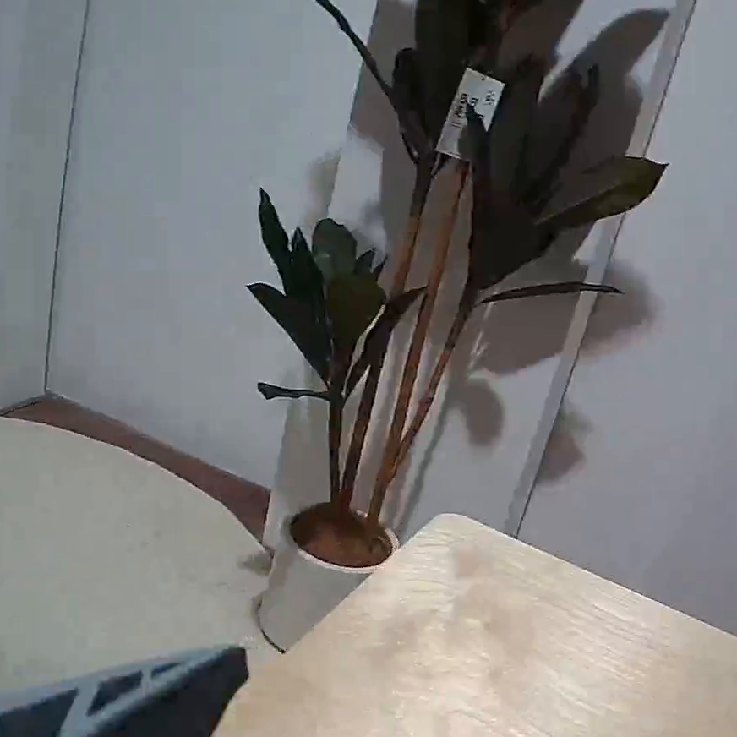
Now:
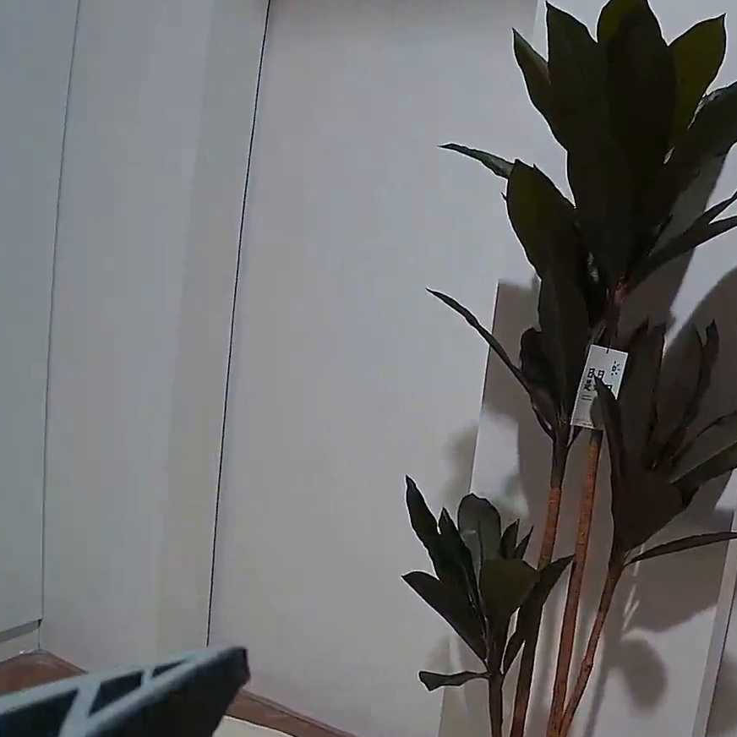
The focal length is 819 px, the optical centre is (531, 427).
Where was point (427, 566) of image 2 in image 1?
[274, 280]
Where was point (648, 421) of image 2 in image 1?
[517, 159]
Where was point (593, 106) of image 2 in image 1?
out of view
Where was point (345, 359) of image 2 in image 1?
[205, 62]
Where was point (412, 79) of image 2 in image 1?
out of view
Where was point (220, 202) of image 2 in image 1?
out of view
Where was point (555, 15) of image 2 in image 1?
out of view
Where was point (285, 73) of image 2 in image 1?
out of view
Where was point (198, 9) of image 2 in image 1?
out of view
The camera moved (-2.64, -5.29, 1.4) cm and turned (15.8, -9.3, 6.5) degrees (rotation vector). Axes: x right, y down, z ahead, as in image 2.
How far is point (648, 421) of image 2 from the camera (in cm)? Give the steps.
Match in image 1: (517, 159)
Lens distortion: small
With the camera's turn undone = (517, 159) rotated by (-15.8, 9.3, -6.5) degrees = (632, 388)
Disparity in y = 388 - 421 = -33 px
Pixels from centre = 388 - 427 = -39 px
Depth = (focal length × move down - pixels from centre × move ahead) / disparity = (819 × (-5.29) - (-39) × 1.4) / (-33) = (-4332.51 - (-54.6)) / (-33) = -4277.91 / (-33) = 129.6 cm
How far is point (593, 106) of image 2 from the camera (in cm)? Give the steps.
Match in image 1: out of view, so can't triangulate
Depth by eye ≈ 105.9 cm
